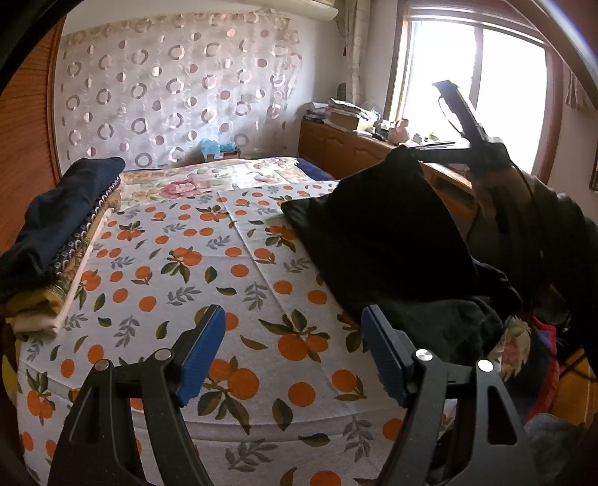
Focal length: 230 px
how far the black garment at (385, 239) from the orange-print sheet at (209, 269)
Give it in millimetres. 228 millimetres
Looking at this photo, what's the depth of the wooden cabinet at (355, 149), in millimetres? 1643 millimetres
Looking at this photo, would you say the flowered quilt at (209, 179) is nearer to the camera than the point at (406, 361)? no
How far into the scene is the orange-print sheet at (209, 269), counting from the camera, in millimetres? 247 millimetres
